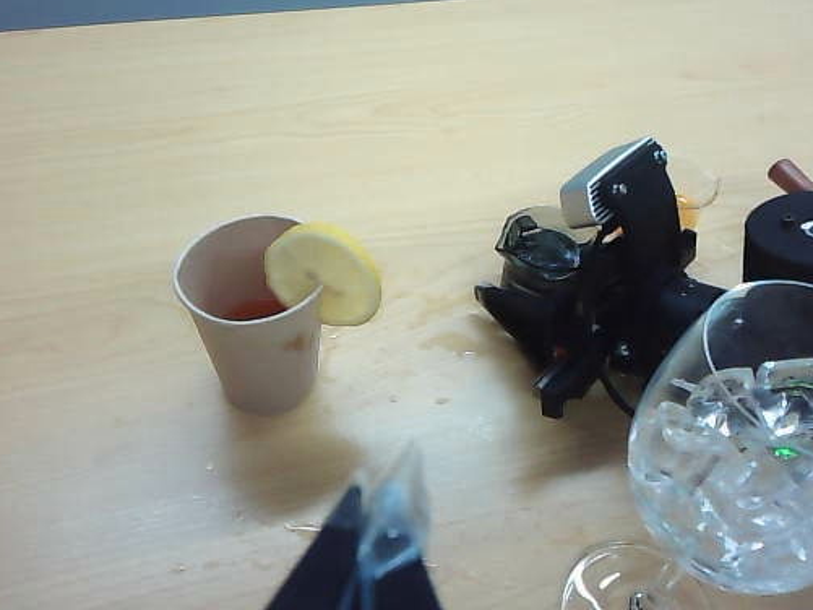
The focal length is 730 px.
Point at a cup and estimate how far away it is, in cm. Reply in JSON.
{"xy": [262, 343], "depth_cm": 35.4}
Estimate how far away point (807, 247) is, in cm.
31.0
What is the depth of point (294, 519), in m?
0.368
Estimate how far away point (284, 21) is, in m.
0.735
